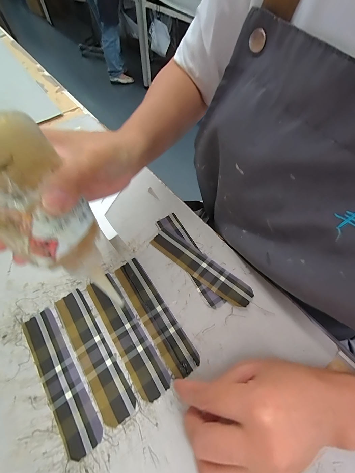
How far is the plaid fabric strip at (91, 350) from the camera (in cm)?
22.7
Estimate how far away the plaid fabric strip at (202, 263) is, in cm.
27.2
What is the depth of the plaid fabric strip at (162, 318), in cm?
24.7
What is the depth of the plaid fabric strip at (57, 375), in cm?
21.6
